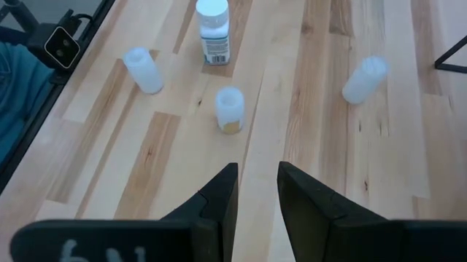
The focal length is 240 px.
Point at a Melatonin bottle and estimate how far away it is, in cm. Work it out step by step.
Pixel: (212, 29)
Opposite edges: (199, 32), (228, 32)
Size in the image = 228 - 199 = 29 px
Actual size ~ 3.7 cm
Distance = focal length * actual size / size in the image = 240 * 3.7 / 29 = 30.6 cm
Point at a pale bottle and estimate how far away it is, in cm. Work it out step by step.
Pixel: (143, 70)
Opposite edges: (132, 48), (155, 93)
Size in the image = sqrt((155 - 132)**2 + (93 - 48)**2) = 51 px
Actual size ~ 6.4 cm
Distance = focal length * actual size / size in the image = 240 * 6.4 / 51 = 30.1 cm
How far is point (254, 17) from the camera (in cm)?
39.2
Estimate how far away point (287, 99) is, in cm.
32.8
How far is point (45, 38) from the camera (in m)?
0.300
